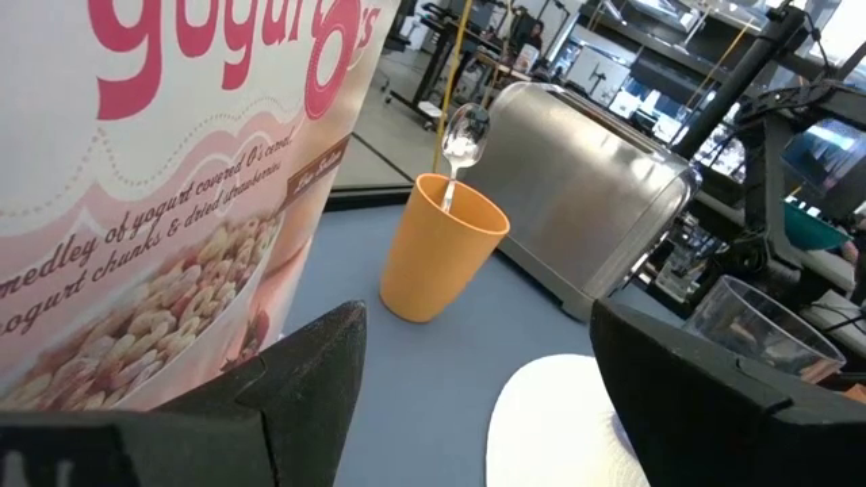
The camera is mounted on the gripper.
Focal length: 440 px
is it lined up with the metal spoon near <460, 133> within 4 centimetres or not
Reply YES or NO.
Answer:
YES
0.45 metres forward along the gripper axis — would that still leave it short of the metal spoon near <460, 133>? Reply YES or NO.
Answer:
NO
